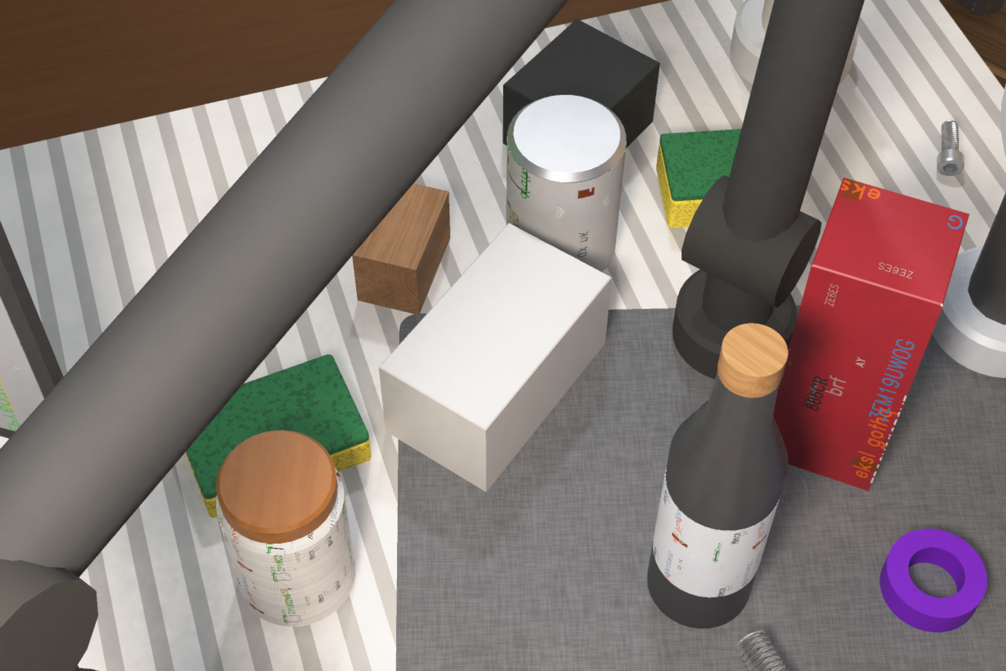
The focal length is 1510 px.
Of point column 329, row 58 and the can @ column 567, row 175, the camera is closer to the can @ column 567, row 175.
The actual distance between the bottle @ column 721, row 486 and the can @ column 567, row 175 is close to 10.0 in.
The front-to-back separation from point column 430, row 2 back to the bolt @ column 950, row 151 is 21.9 in.
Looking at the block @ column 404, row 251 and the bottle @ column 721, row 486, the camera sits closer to the bottle.
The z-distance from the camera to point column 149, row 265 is 39.8 in.
